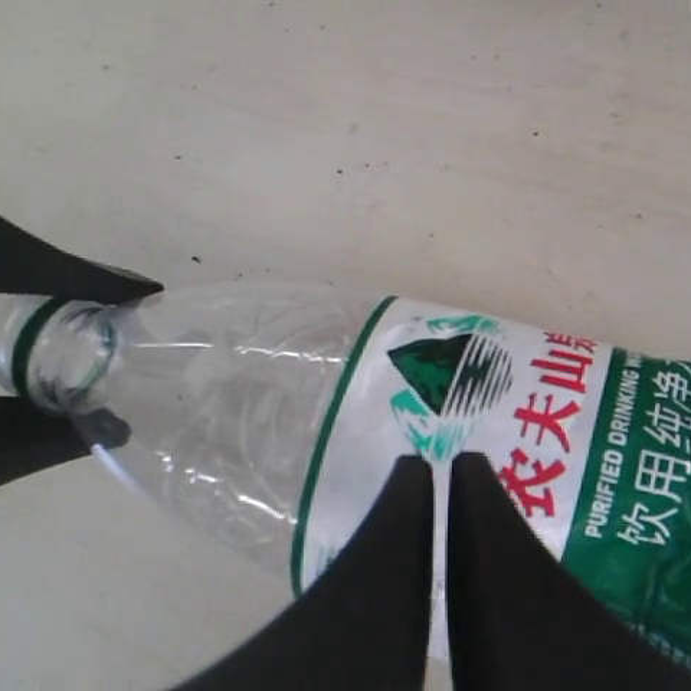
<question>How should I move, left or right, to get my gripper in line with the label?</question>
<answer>right</answer>
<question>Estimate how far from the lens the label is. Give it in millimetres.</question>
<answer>126</answer>
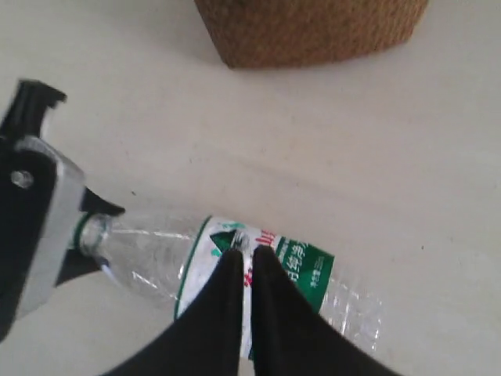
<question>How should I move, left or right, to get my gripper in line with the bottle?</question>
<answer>left</answer>
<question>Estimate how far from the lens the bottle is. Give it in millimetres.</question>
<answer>268</answer>
